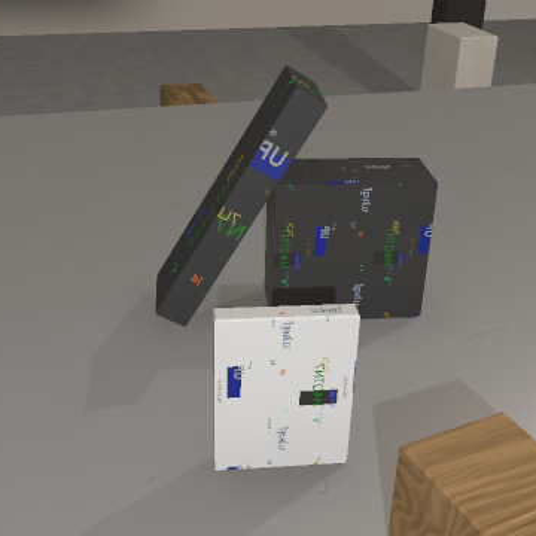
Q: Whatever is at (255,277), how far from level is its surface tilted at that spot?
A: 0 deg
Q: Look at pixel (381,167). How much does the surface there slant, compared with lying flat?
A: 0 deg
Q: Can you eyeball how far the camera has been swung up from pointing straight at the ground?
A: 62 deg
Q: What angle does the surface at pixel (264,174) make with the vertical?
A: 0 deg
